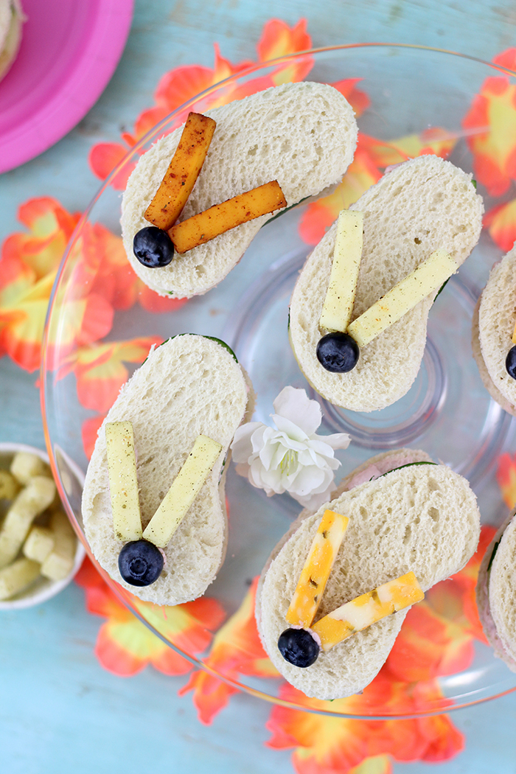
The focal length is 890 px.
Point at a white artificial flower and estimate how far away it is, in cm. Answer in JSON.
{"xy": [290, 451], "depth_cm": 31.9}
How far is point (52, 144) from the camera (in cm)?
36.7
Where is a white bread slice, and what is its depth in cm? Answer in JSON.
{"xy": [163, 448], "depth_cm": 32.4}
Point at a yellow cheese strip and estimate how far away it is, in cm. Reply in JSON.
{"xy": [316, 569], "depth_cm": 30.2}
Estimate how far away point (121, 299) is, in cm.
33.9
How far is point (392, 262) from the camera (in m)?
0.325
